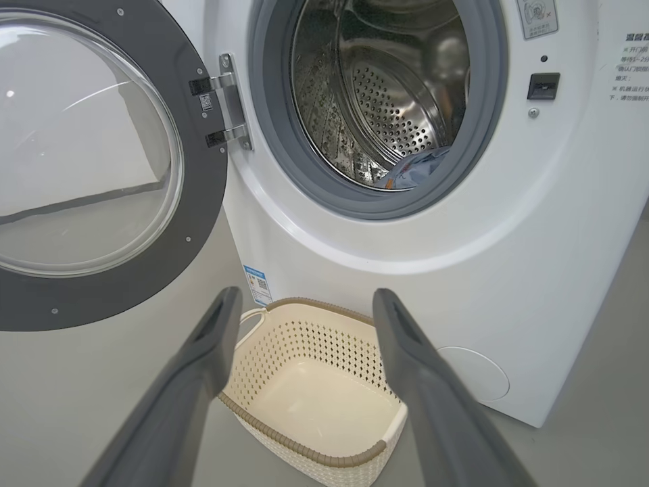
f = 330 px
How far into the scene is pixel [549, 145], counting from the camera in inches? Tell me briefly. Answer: Seen from the camera, pixel [549, 145] lies at a depth of 11.9 in.
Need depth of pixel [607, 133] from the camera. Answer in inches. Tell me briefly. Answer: Relative to the camera, pixel [607, 133] sits at a depth of 10.4 in.
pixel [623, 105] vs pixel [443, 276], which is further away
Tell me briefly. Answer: Between pixel [623, 105] and pixel [443, 276], the more distant from the lens is pixel [443, 276].
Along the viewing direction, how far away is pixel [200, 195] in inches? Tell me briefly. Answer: In this image, the depth of pixel [200, 195] is roughly 18.6 in.
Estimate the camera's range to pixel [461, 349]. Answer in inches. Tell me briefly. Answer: Relative to the camera, pixel [461, 349] sits at a depth of 17.8 in.
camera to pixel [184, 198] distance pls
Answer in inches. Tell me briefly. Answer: Pixel [184, 198] lies at roughly 17.9 in from the camera.
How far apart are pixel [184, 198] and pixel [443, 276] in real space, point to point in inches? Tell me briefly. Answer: The vector from pixel [184, 198] to pixel [443, 276] has a length of 14.2 in.
